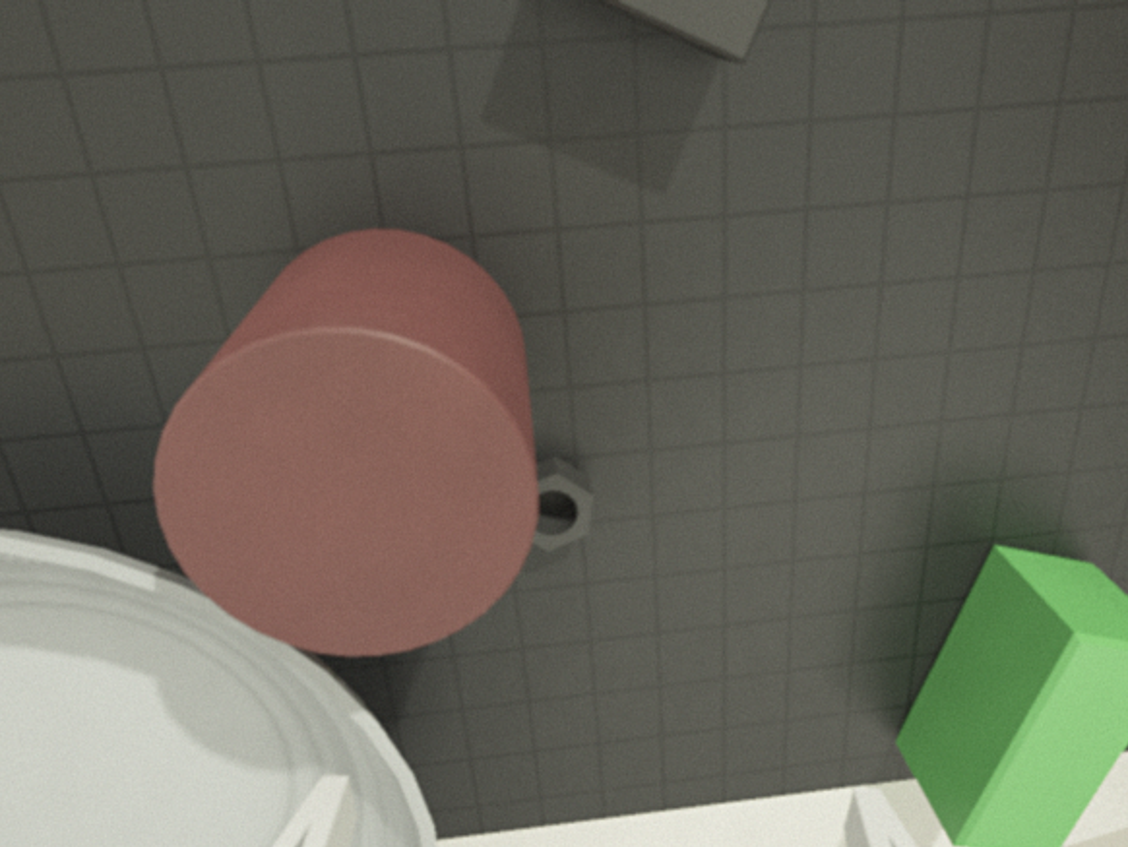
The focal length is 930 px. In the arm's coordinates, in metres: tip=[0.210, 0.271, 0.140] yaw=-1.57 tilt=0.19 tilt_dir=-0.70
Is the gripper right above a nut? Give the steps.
Nut: at (568, 518)
Where the gripper would land: (564, 530)
Error right in the image ≈ 0.000 m
Error up in the image ≈ 0.006 m
Image right, in the arm's axes = (cos(yaw), sin(yaw)) = (cos(-1.57), sin(-1.57)) = (0.001, -1.000)
Image up, in the arm's axes = (-sin(yaw), cos(yaw)) = (1.000, 0.001)
Move = error right · image right + error up · image up = 0.000 · (0.001, -1.000) + 0.006 · (1.000, 0.001) = (0.006, 0.000) m
Goal = tip + move = (0.210, 0.271) + (0.006, 0.000) = (0.216, 0.271) m
Distance to move = √(0.006² + 0.000²) = 0.006 m
Lined up (within 0.02 m)? 0.006 < 0.02, so yes
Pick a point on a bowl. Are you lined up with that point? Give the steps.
Bowl: at (61, 745)
Where the gripper would land: (564, 530)
Error right in the image ≈ -0.115 m
Error up in the image ≈ -0.049 m
Image right, in the arm's axes = (cos(yaw), sin(yaw)) = (cos(-1.57), sin(-1.57)) = (0.001, -1.000)
Image up, in the arm's axes = (-sin(yaw), cos(yaw)) = (1.000, 0.001)
Move = error right · image right + error up · image up = -0.115 · (0.001, -1.000) + (-0.049) · (1.000, 0.001) = (-0.049, 0.115) m
Goal = tip + move = (0.210, 0.271) + (-0.049, 0.115) = (0.161, 0.386) m
Distance to move = √((-0.049)² + 0.115²) = 0.125 m
Lined up (within 0.02 m)? 0.125 ≥ 0.02, so no
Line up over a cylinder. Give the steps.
Cylinder: at (357, 452)
Where the gripper would land: (564, 530)
Error right in the image ≈ -0.033 m
Error up in the image ≈ 0.048 m
Image right, in the arm's axes = (cos(yaw), sin(yaw)) = (cos(-1.57), sin(-1.57)) = (0.001, -1.000)
Image up, in the arm's axes = (-sin(yaw), cos(yaw)) = (1.000, 0.001)
Move = error right · image right + error up · image up = -0.033 · (0.001, -1.000) + 0.048 · (1.000, 0.001) = (0.048, 0.033) m
Goal = tip + move = (0.210, 0.271) + (0.048, 0.033) = (0.258, 0.304) m
Distance to move = √(0.048² + 0.033²) = 0.058 m
Lined up before the move (within 0.02 m)? 0.058 ≥ 0.02, so no
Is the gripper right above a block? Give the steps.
Block: at (1032, 702)
Where the gripper would land: (564, 530)
Error right in the image ≈ 0.096 m
Error up in the image ≈ -0.026 m
Image right, in the arm's axes = (cos(yaw), sin(yaw)) = (cos(-1.57), sin(-1.57)) = (0.001, -1.000)
Image up, in the arm's axes = (-sin(yaw), cos(yaw)) = (1.000, 0.001)
Move = error right · image right + error up · image up = 0.096 · (0.001, -1.000) + (-0.026) · (1.000, 0.001) = (-0.026, -0.096) m
Goal = tip + move = (0.210, 0.271) + (-0.026, -0.096) = (0.184, 0.175) m
Distance to move = √((-0.026)² + (-0.096)²) = 0.099 m
Lined up (within 0.02 m)? 0.099 ≥ 0.02, so no
